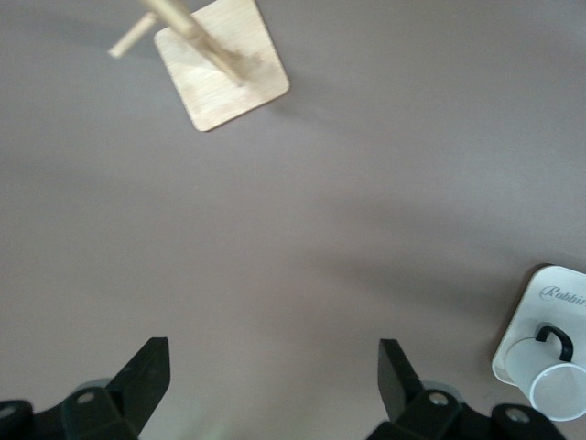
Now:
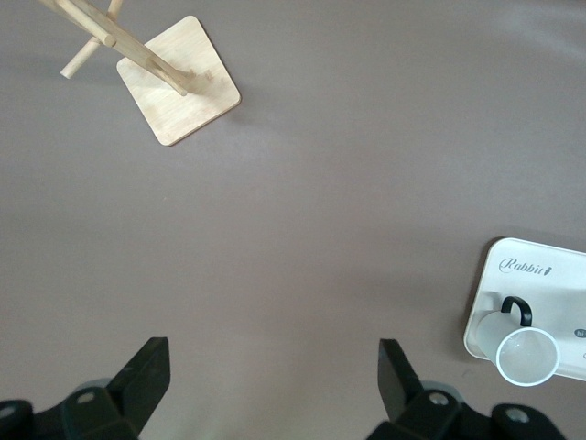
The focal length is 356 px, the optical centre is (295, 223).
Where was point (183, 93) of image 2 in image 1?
[235, 81]
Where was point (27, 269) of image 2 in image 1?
[43, 246]
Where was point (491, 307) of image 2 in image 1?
[525, 334]
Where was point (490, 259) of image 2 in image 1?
[532, 285]
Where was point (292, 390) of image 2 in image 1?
[309, 395]
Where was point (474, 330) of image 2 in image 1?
[504, 355]
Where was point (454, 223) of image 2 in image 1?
[500, 244]
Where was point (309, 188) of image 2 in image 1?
[351, 192]
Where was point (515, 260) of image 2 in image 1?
[557, 289]
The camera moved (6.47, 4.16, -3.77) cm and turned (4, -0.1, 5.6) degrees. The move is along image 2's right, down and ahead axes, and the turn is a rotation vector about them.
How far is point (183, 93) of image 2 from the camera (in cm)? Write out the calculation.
Same point in image 1: (235, 81)
Lens distortion: small
Without the rotation = (235, 81) rotated by (-4, 0.1, -5.6) degrees = (225, 115)
Disparity in x = 225 - 183 = 42 px
Pixels from centre = 225 - 295 = -70 px
Depth = (focal length * move right - pixels from centre * move ahead) / disparity = (356 * 6.47 - (-70) * (-3.77)) / 42 = (2303.32 - 263.9) / 42 = 2039.42 / 42 = 48.6 cm
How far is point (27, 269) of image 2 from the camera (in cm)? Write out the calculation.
Same point in image 1: (43, 246)
Lens distortion: small
Without the rotation = (43, 246) rotated by (-4, 0.1, -5.6) degrees = (46, 296)
Disparity in y = 296 - 269 = 27 px
Pixels from centre = 296 - 223 = 73 px
Depth = (focal length * move down - pixels from centre * move ahead) / disparity = (356 * 4.16 - 73 * (-3.77)) / 27 = (1480.96 - (-275.21)) / 27 = 1756.17 / 27 = 65.0 cm
